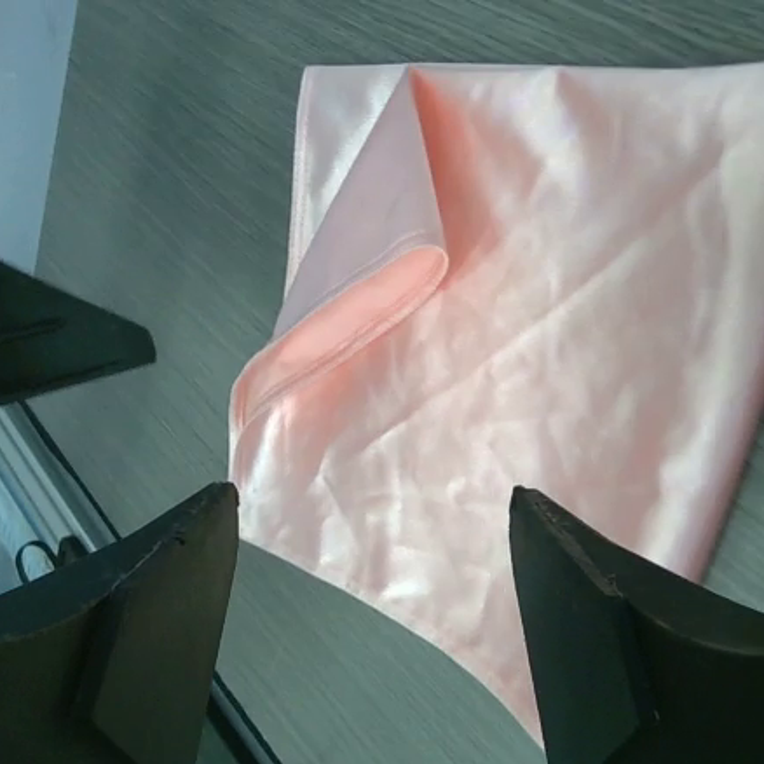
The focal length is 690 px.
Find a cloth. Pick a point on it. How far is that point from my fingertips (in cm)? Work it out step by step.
Where the fingertips would meet: pixel (370, 500), depth: about 14.9 cm
Cloth: pixel (548, 260), depth: about 26.1 cm
Ahead = object depth - fingertip depth = 26.1 - 14.9 = 11.2 cm
Right of the fingertips: about 6.6 cm
Down from the fingertips: about -7.8 cm
Total distance = sqrt(ahead^2 + right^2 + down^2) = sqrt(11.2^2 + 6.6^2 + (-7.8)^2) = 15.2 cm
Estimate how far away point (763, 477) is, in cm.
22.4
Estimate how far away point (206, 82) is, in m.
0.38
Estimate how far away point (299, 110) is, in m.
0.33
